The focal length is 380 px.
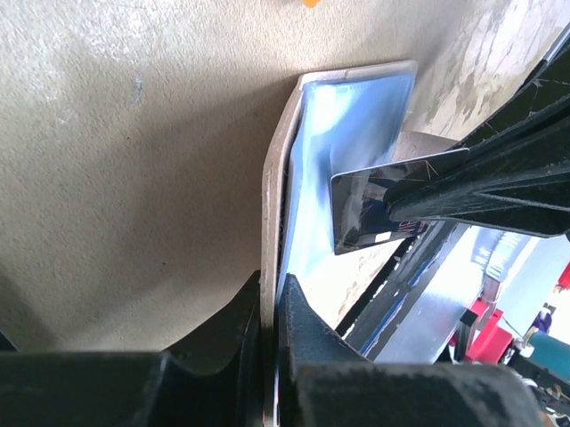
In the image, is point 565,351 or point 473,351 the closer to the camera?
point 473,351

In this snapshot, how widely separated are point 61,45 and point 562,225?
0.194 m

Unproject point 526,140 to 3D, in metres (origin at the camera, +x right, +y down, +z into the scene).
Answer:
(0.088, -0.027, 0.136)

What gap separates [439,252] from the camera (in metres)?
0.374

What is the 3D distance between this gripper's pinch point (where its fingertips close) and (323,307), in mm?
117

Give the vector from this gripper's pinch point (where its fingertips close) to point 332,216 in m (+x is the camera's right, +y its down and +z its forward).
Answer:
(0.025, -0.024, 0.025)

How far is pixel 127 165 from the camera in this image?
108 mm

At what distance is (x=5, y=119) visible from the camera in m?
0.083

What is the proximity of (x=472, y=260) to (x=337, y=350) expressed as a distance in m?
0.547

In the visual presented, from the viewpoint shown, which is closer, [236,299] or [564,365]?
[236,299]

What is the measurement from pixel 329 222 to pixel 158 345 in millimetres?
93

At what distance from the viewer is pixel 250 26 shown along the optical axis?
11.6cm

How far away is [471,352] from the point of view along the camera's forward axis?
95.8 cm

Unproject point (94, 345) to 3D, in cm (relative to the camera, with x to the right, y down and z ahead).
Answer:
(-6.4, 4.4, 12.9)

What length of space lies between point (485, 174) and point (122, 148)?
127mm

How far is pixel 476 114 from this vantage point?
30.4cm

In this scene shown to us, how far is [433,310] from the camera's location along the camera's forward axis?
0.506 metres

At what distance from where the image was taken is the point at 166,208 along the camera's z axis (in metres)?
0.125

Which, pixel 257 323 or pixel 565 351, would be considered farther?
pixel 565 351

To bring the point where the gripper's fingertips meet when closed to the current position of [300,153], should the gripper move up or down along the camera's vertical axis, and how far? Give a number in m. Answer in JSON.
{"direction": "up", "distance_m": 0.049}

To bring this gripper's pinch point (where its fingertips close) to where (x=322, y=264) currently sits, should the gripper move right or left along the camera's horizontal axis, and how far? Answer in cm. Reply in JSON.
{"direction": "right", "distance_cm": 2.6}

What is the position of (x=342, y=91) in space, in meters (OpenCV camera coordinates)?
(0.023, -0.049, 0.151)

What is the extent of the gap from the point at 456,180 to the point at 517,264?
61.6 cm

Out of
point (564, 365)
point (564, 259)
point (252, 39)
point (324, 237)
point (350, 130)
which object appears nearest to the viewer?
point (252, 39)

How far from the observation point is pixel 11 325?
105mm

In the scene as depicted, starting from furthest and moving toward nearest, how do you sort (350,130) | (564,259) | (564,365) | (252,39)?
(564,259), (564,365), (350,130), (252,39)

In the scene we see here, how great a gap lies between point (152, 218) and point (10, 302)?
1.68 inches
